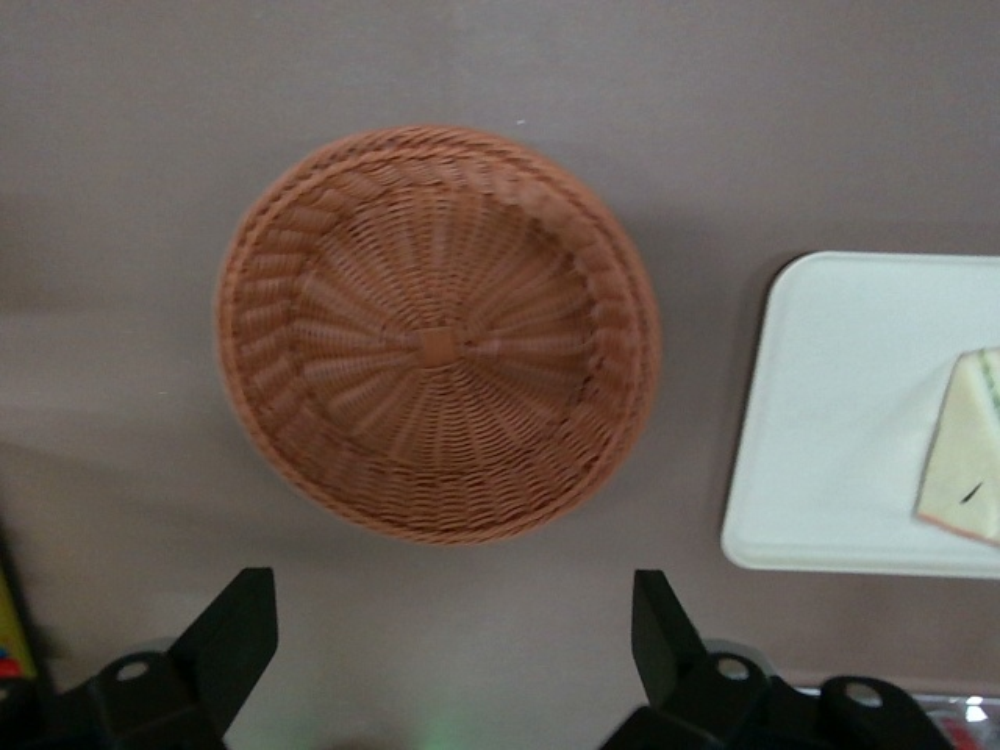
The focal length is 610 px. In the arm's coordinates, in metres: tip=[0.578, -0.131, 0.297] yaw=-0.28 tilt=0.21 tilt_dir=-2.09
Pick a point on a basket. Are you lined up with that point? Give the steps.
Basket: at (436, 333)
Spot straight below the gripper: (504, 313)
Error right in the picture: about -0.048 m
Error up in the picture: about -0.015 m
Picture right, in the arm's axes = (cos(yaw), sin(yaw)) = (cos(-0.28), sin(-0.28)) = (0.961, -0.276)
Picture up, in the arm's axes = (-sin(yaw), cos(yaw)) = (0.276, 0.961)
Move = error right * picture right + error up * picture up = -0.048 * (0.961, -0.276) + (-0.015) * (0.276, 0.961) = (-0.050, -0.001) m
Goal = tip + move = (0.578, -0.131) + (-0.050, -0.001) = (0.528, -0.132) m
Length of the move = sqrt((-0.050)^2 + (-0.001)^2) = 0.050 m
Lined up (within 0.02 m)? 0.050 >= 0.02, so no
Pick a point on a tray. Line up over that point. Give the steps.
Tray: at (828, 422)
Spot straight below the gripper: (504, 313)
Error right in the picture: about 0.249 m
Error up in the picture: about -0.091 m
Picture right, in the arm's axes = (cos(yaw), sin(yaw)) = (cos(-0.28), sin(-0.28)) = (0.961, -0.276)
Picture up, in the arm's axes = (-sin(yaw), cos(yaw)) = (0.276, 0.961)
Move = error right * picture right + error up * picture up = 0.249 * (0.961, -0.276) + (-0.091) * (0.276, 0.961) = (0.214, -0.156) m
Goal = tip + move = (0.578, -0.131) + (0.214, -0.156) = (0.792, -0.287) m
Length of the move = sqrt(0.214^2 + (-0.156)^2) = 0.265 m
Lined up before the move (within 0.02 m)? 0.265 >= 0.02, so no
